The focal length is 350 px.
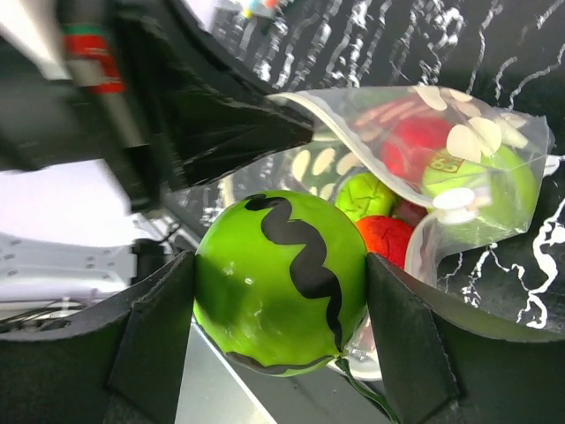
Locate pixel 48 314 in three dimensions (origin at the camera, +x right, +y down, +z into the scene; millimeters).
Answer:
(-534, 222, 767)

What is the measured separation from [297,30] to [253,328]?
0.542 m

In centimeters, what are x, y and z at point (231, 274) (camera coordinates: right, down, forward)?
(-1.9, 2.1, 12.3)

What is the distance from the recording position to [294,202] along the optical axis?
0.458 ft

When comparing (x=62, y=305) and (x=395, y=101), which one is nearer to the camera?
(x=395, y=101)

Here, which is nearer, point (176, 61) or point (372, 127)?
point (176, 61)

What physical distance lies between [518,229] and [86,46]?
0.929ft

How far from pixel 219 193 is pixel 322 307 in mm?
530

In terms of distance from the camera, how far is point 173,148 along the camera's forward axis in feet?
0.501

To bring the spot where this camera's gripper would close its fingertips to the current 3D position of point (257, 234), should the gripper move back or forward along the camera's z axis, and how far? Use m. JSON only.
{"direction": "back", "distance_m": 0.022}

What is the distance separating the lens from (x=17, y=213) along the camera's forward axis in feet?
2.249

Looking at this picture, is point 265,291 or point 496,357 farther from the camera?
point 265,291

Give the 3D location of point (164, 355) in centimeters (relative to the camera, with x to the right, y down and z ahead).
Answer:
(-3.7, 4.2, 10.4)

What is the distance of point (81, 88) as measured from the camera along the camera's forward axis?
0.338 feet

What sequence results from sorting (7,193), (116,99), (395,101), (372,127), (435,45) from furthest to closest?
(7,193)
(435,45)
(395,101)
(372,127)
(116,99)

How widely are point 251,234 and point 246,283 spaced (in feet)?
0.060

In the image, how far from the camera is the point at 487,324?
0.073 m

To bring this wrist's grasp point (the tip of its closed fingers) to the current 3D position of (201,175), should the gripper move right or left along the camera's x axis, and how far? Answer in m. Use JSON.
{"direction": "left", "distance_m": 0.043}

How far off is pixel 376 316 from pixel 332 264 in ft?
0.091

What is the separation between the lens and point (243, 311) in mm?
121

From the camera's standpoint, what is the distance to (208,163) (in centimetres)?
18.5

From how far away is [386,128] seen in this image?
20.1cm

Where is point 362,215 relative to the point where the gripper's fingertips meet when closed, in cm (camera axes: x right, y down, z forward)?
(6.7, -2.0, 14.9)

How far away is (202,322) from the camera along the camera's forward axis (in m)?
0.136

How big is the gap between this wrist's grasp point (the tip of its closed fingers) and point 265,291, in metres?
0.031

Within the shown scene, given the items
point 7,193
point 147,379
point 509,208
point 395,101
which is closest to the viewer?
point 147,379

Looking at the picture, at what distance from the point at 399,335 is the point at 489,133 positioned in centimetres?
18.7
